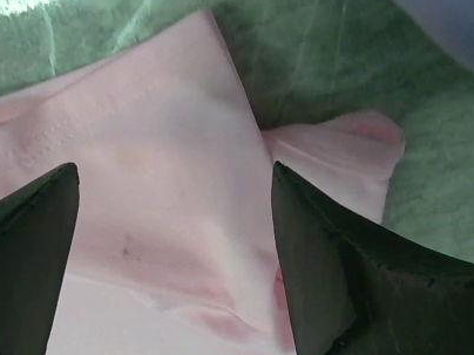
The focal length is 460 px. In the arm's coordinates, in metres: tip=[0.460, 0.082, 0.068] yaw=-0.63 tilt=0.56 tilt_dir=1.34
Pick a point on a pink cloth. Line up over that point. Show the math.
Pink cloth: pixel (154, 121)
Where the gripper would land: (198, 132)
Error right in the image ≈ -0.021 m
Error up in the image ≈ 0.001 m
Image right, in the arm's axes = (cos(yaw), sin(yaw)) = (cos(-0.63), sin(-0.63)) = (0.808, -0.589)
Image up, in the arm's axes = (-sin(yaw), cos(yaw)) = (0.589, 0.808)
Move = error right * image right + error up * image up = -0.021 * (0.808, -0.589) + 0.001 * (0.589, 0.808) = (-0.016, 0.013) m
Target = tip + move = (0.460, 0.082) + (-0.016, 0.013) = (0.444, 0.095) m
Length of the move = sqrt((-0.016)^2 + 0.013^2) = 0.021 m
Lined up already (within 0.02 m)? 0.021 >= 0.02, so no
